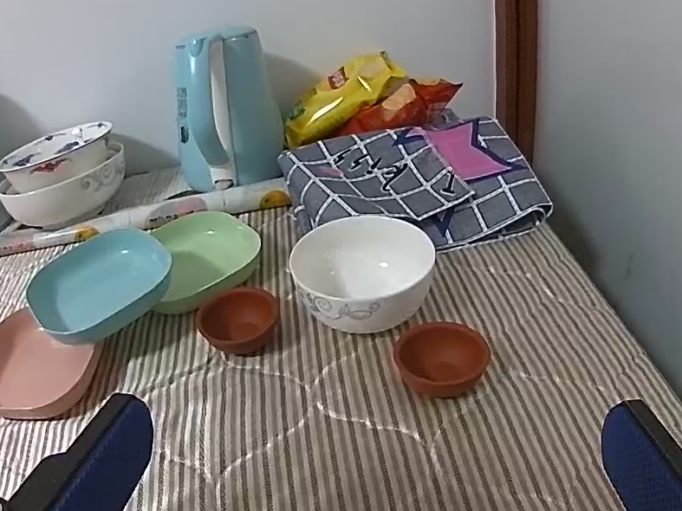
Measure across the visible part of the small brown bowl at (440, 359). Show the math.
True size ≈ 7.2 cm
Edges: (393, 359), (490, 359)
Size in the image = 490 - 393 = 97 px
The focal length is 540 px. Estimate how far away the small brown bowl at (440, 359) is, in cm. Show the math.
Depth = focal length · true size / size in the image = 540 · 7.2 / 97 = 40.1 cm
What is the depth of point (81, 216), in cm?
60.8
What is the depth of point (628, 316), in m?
0.62
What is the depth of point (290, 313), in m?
0.48
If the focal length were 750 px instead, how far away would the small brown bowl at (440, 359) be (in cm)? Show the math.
Depth = focal length · true size / size in the image = 750 · 7.2 / 97 = 55.7 cm
